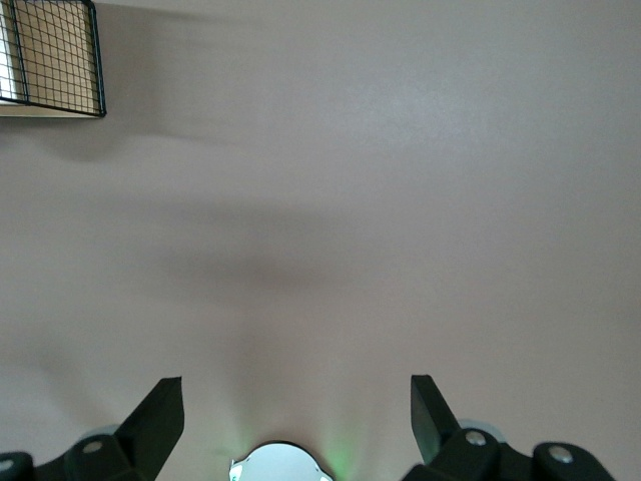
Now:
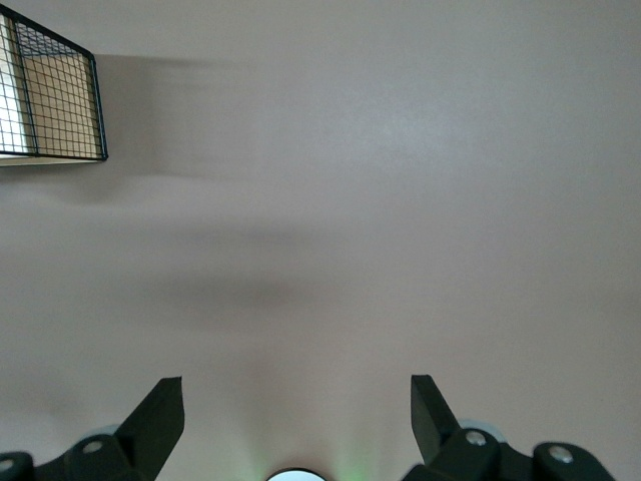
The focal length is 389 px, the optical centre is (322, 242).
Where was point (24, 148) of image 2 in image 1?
[13, 94]
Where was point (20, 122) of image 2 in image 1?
[9, 66]
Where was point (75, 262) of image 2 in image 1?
[70, 220]
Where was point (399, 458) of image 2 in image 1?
[386, 440]
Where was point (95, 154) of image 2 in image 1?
[92, 109]
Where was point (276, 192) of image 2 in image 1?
[277, 161]
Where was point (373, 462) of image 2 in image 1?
[360, 441]
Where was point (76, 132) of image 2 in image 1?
[72, 84]
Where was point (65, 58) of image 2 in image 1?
[62, 4]
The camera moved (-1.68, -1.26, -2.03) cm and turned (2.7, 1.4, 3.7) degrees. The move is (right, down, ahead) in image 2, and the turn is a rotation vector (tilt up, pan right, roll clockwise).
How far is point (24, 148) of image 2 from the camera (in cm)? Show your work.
In image 1: (13, 94)
Lens distortion: small
Without the rotation = (13, 94) rotated by (-2.7, -1.4, -3.7) degrees = (-6, 132)
Shift in x = -6 - 24 = -30 px
Pixels from centre = -6 - 322 = -328 px
Depth = (focal length · move right - pixels from centre · move ahead) / shift = (389 · (-1.68) - (-328) · (-2.03)) / (-30) = (-653.52 - 665.84) / (-30) = -1319.36 / (-30) = 44.0 cm
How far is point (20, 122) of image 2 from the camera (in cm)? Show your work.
In image 1: (9, 66)
Lens distortion: small
Without the rotation = (9, 66) rotated by (-2.7, -1.4, -3.7) degrees = (-11, 105)
Shift in x = -11 - 20 = -31 px
Pixels from centre = -11 - 322 = -333 px
Depth = (focal length · move right - pixels from centre · move ahead) / shift = (389 · (-1.68) - (-333) · (-2.03)) / (-31) = (-653.52 - 675.99) / (-31) = -1329.51 / (-31) = 42.9 cm
